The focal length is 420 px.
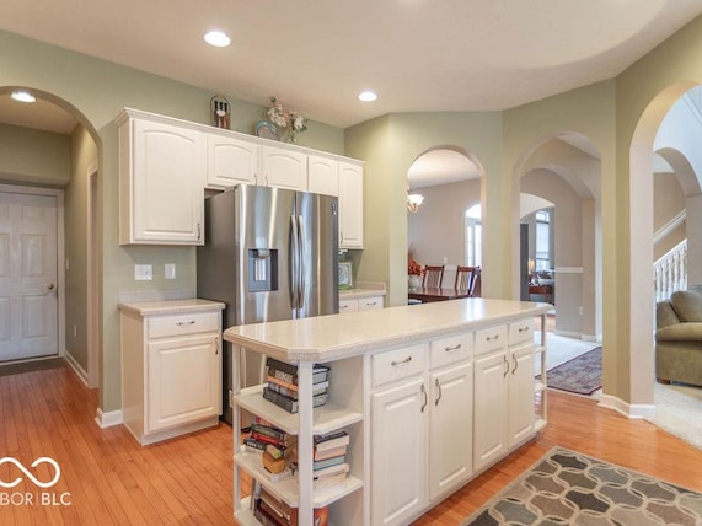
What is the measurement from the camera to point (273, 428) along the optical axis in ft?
5.83

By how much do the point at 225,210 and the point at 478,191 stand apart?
5.81 metres

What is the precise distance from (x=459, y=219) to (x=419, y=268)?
2723 mm

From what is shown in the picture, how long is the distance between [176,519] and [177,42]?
2.83m

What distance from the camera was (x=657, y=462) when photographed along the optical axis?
8.21ft

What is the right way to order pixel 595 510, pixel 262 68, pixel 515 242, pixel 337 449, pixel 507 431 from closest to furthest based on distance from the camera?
1. pixel 337 449
2. pixel 595 510
3. pixel 507 431
4. pixel 262 68
5. pixel 515 242

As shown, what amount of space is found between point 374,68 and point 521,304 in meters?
2.07

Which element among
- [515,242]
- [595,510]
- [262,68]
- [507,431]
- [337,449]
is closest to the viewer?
[337,449]

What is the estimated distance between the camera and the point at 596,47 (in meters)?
2.91

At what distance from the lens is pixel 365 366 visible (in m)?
1.65

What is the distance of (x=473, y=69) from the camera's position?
325cm

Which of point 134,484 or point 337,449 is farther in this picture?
point 134,484

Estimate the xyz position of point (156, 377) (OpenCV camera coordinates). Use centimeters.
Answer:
(-127, 75, 276)

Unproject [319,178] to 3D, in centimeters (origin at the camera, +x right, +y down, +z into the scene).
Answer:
(-30, -80, 399)

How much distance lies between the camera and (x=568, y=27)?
8.71ft

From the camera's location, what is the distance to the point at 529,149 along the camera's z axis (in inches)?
159

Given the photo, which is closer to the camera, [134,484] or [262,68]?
[134,484]

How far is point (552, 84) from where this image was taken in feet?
11.6

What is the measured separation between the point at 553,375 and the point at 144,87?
4618mm

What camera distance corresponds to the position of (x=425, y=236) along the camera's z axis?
28.6ft

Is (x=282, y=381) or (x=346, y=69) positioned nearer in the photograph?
(x=282, y=381)

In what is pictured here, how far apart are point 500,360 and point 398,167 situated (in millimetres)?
2392

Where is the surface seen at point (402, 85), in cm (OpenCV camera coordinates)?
(44, -150, 353)
